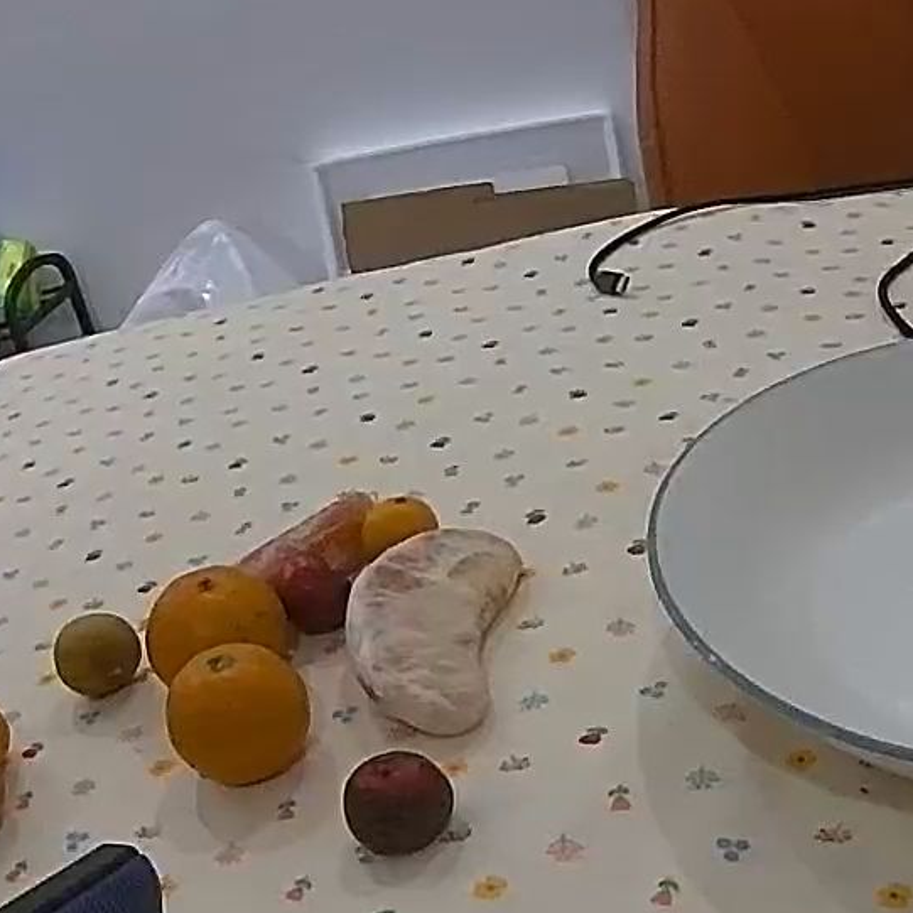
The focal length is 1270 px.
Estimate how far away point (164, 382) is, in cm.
60.6
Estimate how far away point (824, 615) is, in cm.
33.1
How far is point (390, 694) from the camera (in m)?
0.33
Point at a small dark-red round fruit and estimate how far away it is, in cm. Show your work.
Location: (397, 802)
Endpoints: (341, 803), (454, 803)
Apparent size = 454 - 341 = 113 px
Actual size ~ 2.7 cm
Depth = focal length * actual size / apparent size = 1270 * 2.7 / 113 = 30.3 cm
